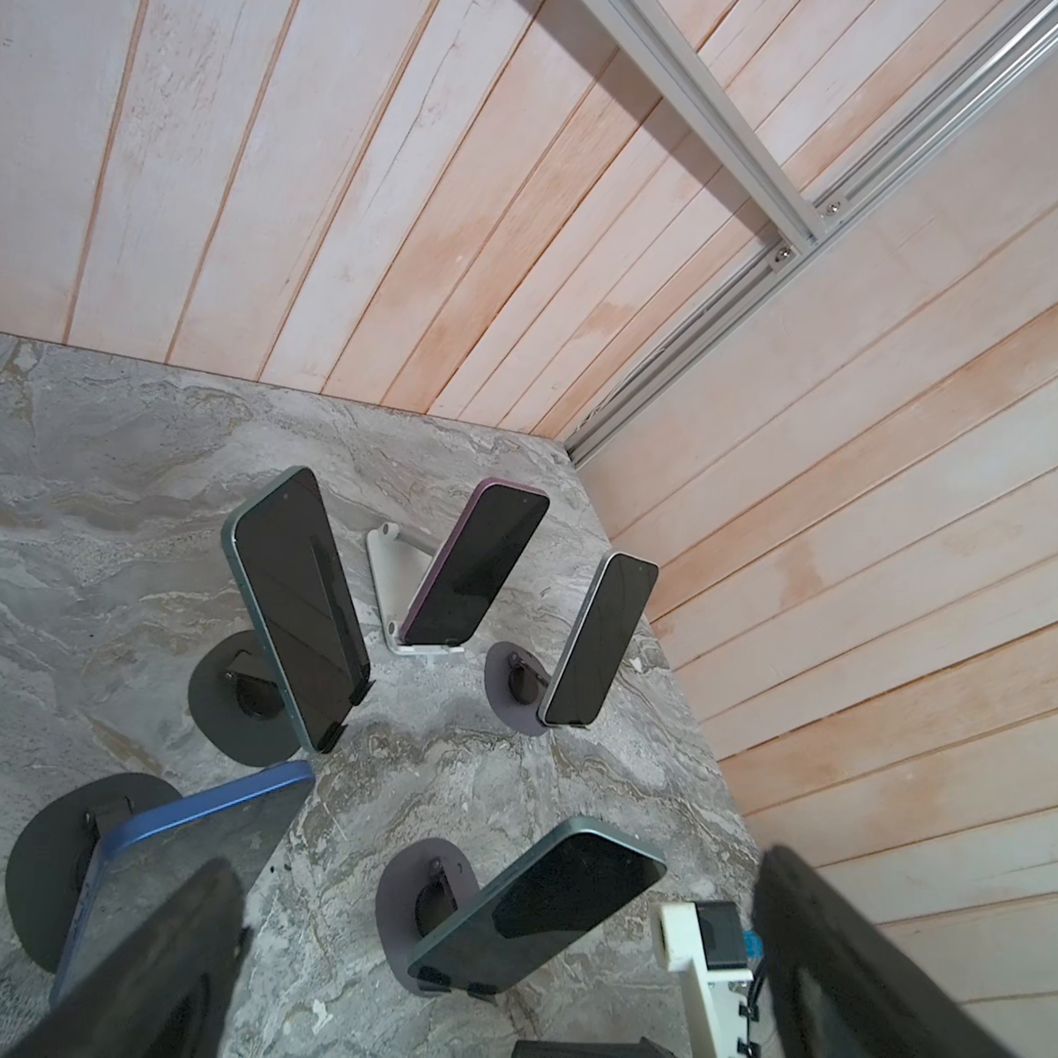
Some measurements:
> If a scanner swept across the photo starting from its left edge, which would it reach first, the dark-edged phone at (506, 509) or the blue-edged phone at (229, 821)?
The blue-edged phone
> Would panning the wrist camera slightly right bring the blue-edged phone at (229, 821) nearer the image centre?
No
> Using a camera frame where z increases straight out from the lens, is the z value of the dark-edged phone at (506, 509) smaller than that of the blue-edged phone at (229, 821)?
No
